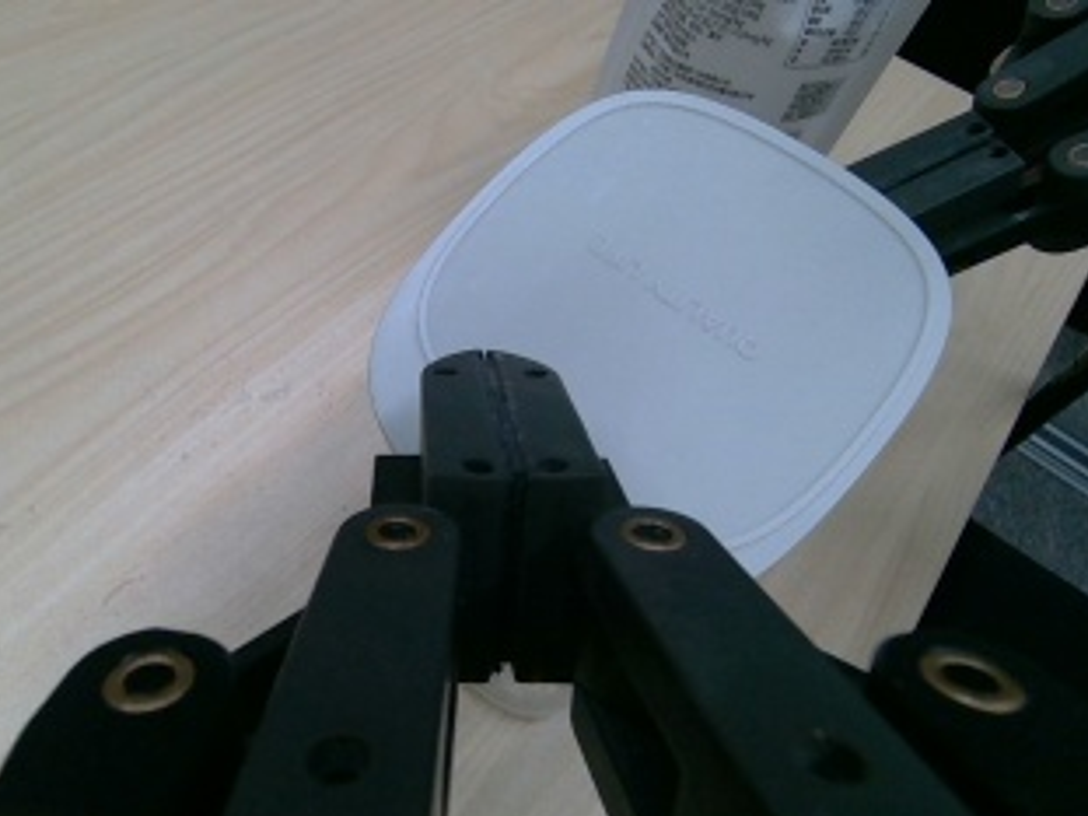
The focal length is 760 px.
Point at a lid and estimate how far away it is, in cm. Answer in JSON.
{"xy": [673, 257], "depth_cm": 13.8}
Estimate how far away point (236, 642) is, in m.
0.20
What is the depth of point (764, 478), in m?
0.11
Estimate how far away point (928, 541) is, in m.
0.26
